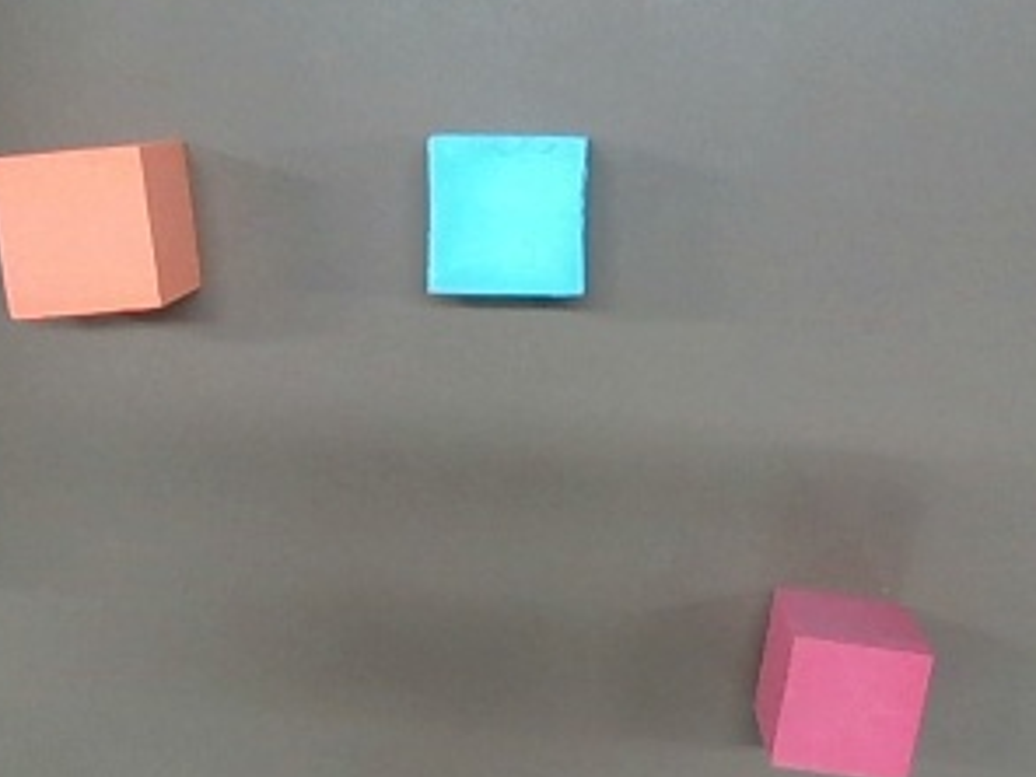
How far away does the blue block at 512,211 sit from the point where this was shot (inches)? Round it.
Approx. 20 in.
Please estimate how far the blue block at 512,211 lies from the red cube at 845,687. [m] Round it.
Approx. 0.24 m.
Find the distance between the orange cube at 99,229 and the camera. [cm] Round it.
Approx. 52 cm.
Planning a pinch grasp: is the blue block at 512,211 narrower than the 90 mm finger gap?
Yes.
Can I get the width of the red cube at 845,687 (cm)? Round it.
Approx. 7 cm.
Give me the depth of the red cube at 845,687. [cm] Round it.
Approx. 56 cm.
